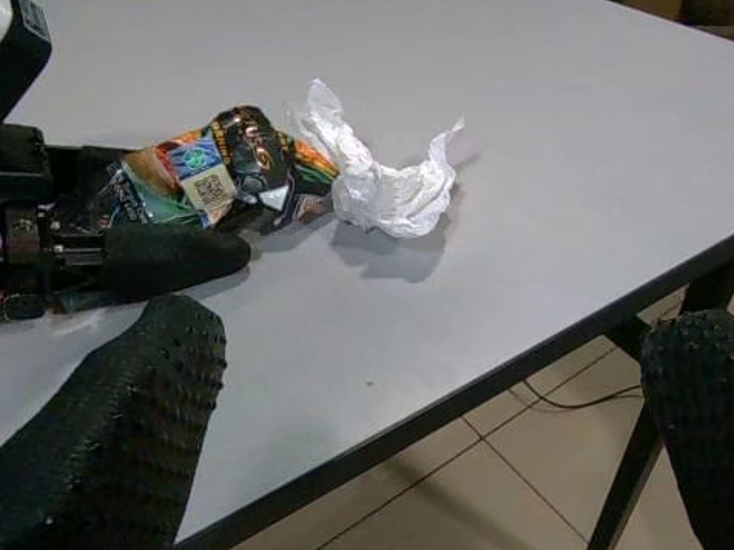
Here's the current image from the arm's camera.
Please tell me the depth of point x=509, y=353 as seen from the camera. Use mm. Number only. 224
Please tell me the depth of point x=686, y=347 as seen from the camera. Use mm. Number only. 88
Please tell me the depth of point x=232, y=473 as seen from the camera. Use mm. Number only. 189
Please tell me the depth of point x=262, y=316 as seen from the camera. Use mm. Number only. 239
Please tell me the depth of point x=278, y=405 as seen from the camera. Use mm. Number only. 208
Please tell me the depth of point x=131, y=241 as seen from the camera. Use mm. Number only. 232
